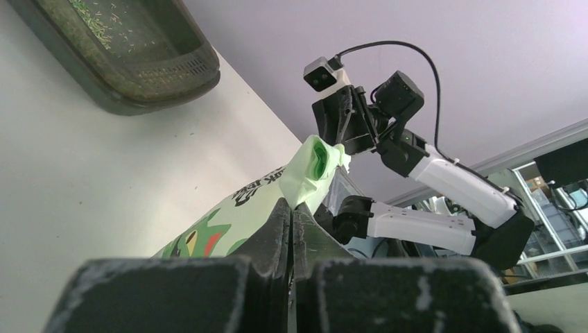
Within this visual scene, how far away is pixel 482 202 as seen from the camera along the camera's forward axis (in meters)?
0.503

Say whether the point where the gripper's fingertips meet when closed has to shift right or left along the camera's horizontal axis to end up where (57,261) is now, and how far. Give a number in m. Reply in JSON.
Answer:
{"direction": "left", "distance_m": 0.260}

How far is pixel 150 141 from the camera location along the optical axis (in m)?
0.482

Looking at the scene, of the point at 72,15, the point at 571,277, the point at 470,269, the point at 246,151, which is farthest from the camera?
the point at 571,277

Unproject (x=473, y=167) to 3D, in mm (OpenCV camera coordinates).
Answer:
(520, 0, 864)

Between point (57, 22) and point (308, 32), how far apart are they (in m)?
0.512

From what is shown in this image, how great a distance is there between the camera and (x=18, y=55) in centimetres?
39.0

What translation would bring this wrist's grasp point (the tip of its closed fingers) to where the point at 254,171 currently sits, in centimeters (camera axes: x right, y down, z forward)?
(-8.8, -0.9, 49.4)

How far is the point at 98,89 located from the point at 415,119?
0.723 meters

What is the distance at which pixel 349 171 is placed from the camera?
96.1 cm

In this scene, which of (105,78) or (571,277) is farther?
(571,277)

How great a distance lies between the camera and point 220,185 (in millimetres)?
553

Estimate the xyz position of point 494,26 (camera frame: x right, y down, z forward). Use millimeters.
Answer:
(442, -314, 655)

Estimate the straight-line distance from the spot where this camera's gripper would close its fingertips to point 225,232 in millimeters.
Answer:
41

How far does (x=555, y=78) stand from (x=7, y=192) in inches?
40.25

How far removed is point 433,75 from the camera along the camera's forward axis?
74.0 cm

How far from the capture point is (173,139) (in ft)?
1.697

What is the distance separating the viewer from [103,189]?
39.4cm

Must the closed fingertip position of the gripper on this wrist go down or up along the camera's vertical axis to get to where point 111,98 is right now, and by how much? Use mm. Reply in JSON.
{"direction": "up", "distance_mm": 112}

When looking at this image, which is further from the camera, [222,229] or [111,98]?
[111,98]

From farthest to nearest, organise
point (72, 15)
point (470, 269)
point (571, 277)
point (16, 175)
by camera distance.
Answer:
point (571, 277) > point (72, 15) > point (16, 175) > point (470, 269)

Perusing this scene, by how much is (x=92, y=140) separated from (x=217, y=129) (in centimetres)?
23.9

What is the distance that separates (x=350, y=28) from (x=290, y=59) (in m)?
0.167

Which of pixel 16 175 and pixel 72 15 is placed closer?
pixel 16 175

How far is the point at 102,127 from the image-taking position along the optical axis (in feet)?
1.418

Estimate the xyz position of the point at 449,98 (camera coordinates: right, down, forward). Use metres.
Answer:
(0.398, -0.178, 0.766)

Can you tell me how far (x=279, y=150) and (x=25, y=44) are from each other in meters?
0.495
